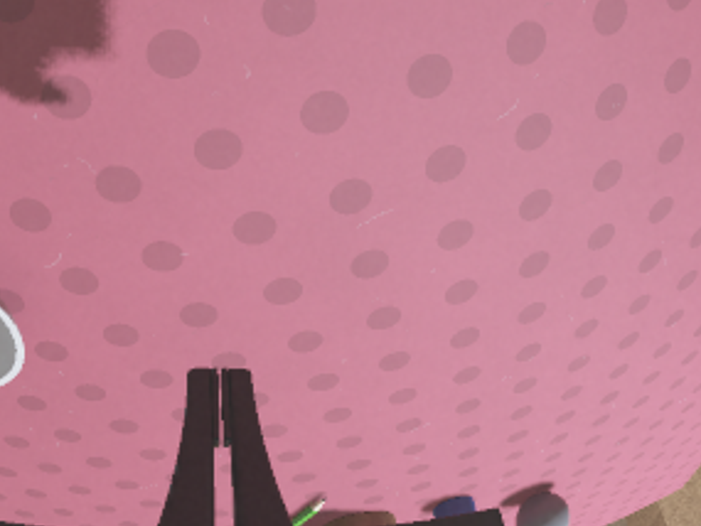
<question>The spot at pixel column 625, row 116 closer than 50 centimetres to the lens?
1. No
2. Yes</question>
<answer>2</answer>
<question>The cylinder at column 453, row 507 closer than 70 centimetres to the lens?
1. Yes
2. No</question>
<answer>1</answer>
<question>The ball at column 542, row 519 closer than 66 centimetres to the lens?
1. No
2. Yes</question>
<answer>2</answer>
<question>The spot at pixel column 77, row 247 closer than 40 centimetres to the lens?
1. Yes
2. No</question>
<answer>1</answer>
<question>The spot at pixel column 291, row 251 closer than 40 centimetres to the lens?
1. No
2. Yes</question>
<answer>2</answer>
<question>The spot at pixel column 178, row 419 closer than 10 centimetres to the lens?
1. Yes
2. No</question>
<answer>2</answer>
